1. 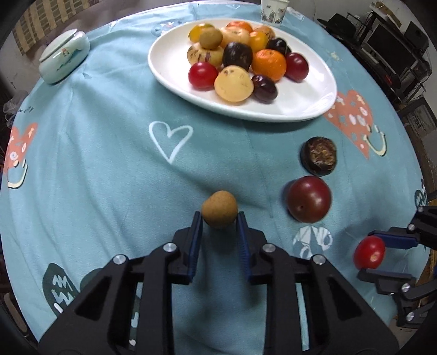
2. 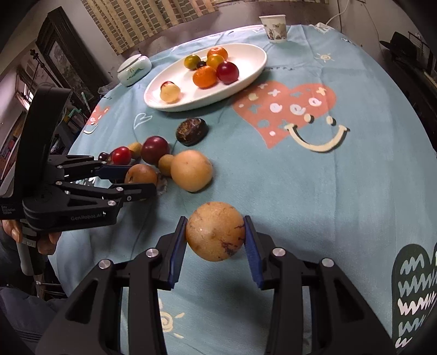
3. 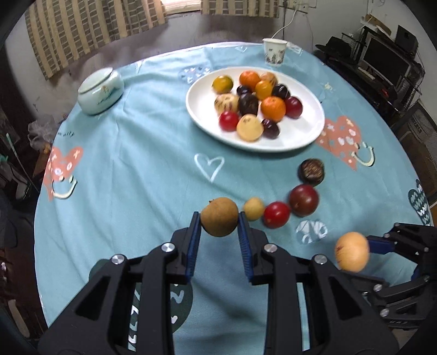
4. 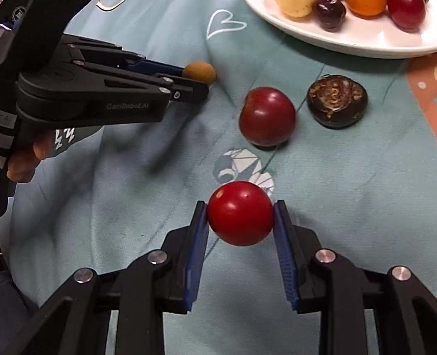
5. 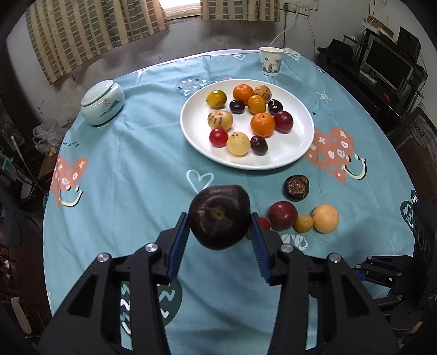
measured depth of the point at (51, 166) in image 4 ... 25 centimeters
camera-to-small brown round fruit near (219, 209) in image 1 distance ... 11 centimeters
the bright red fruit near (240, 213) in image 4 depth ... 11 centimeters
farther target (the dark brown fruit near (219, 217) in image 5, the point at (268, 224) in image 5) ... The point at (268, 224) in image 5
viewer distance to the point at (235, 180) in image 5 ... 26 centimeters
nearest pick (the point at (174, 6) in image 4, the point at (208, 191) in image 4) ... The point at (208, 191) in image 4
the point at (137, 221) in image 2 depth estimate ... 19 centimeters
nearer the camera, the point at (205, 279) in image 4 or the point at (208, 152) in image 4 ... The point at (205, 279) in image 4
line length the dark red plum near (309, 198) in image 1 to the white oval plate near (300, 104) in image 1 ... 12 centimeters
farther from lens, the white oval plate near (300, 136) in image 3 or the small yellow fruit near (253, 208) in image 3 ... The white oval plate
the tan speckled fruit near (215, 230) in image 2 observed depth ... 10 centimeters
